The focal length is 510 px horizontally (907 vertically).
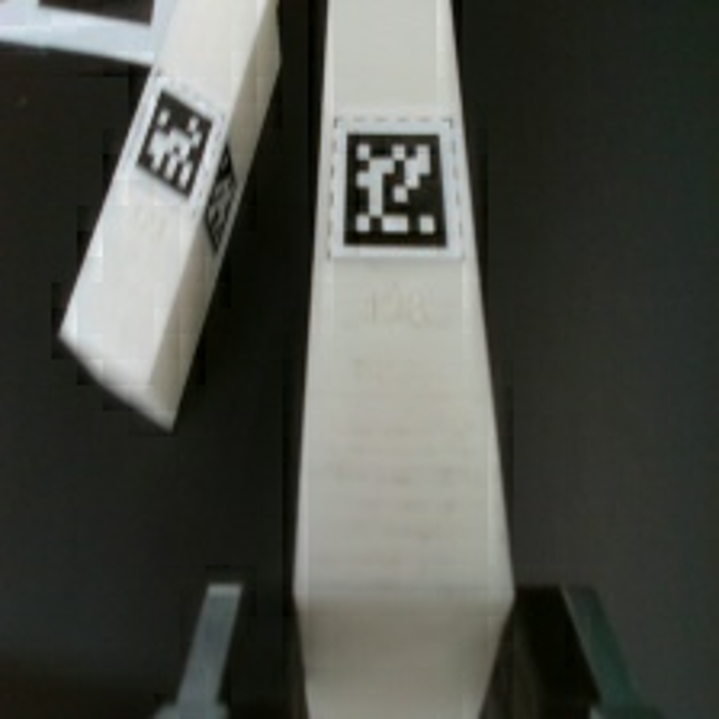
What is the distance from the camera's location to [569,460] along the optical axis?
19.0 centimetres

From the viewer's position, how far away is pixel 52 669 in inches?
6.41

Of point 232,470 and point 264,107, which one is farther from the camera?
point 264,107

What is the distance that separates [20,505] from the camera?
0.173 metres

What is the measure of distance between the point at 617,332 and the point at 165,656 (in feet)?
0.588

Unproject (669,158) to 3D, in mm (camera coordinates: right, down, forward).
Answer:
(131, -47, 219)

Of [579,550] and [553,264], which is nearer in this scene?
[579,550]

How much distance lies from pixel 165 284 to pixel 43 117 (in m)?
0.087

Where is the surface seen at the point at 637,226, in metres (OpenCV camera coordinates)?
(0.113, -0.030, 0.211)

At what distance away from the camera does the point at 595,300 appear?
204 mm

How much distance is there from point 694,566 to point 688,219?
8.2 centimetres

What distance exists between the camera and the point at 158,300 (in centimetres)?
16.0

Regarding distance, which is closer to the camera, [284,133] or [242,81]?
[242,81]

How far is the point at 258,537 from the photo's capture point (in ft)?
0.575

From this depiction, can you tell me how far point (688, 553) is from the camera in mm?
186

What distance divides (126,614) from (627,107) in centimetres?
22.9

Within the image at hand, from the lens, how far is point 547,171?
0.701ft

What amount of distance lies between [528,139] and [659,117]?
2.39 inches

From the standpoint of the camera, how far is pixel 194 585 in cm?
17.1

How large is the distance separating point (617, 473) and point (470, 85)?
10.7 centimetres

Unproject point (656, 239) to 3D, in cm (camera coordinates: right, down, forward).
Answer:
(12.1, -2.7, 21.1)
